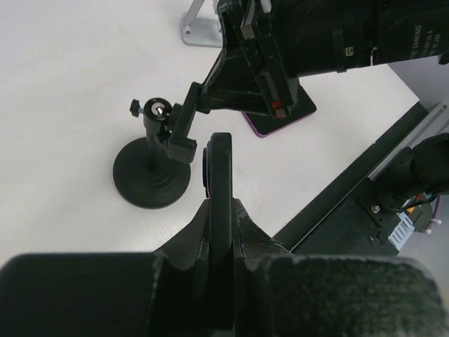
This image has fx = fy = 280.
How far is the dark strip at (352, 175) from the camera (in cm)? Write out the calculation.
Real size ≈ 3.3 cm
Endpoints: (346, 169), (358, 182)
Apparent size = √((358 − 346)² + (182 − 169)²) = 18 px
Distance from the camera = focal length × real size ÷ apparent size = 280 × 3.3 ÷ 18 = 51.3 cm
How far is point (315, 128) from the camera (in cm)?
53.0
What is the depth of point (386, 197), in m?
0.50
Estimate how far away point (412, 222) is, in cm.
51.5
